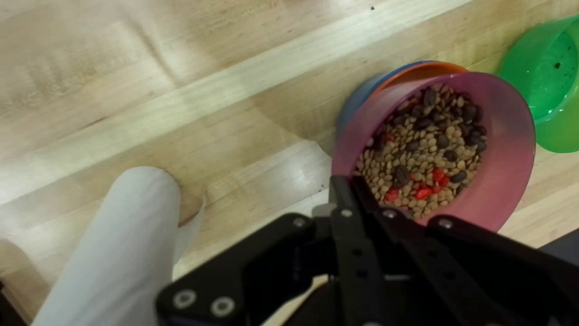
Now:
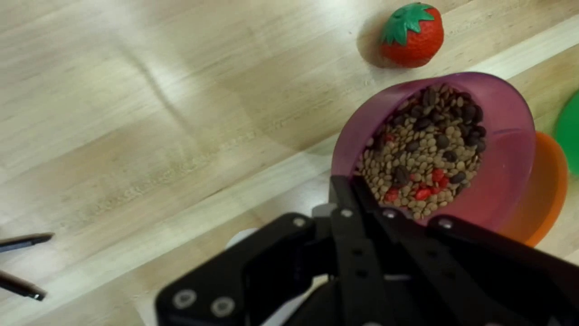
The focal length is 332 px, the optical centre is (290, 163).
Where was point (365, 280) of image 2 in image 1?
on the gripper
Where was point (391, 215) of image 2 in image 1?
on the gripper
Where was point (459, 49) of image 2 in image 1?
out of view
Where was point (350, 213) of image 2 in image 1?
on the gripper
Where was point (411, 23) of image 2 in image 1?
out of view
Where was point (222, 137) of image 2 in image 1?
[97, 56]
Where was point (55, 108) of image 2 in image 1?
out of view
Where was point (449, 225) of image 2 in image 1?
on the gripper
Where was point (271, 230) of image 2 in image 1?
on the gripper
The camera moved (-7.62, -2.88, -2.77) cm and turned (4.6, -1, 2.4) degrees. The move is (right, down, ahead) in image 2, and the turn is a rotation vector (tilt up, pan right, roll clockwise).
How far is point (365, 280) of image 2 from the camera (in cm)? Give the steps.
In image 1: it moves with the camera, so can't triangulate
Estimated depth: about 8.4 cm
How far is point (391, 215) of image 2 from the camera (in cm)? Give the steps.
In image 1: it moves with the camera, so can't triangulate
Estimated depth: about 12.5 cm
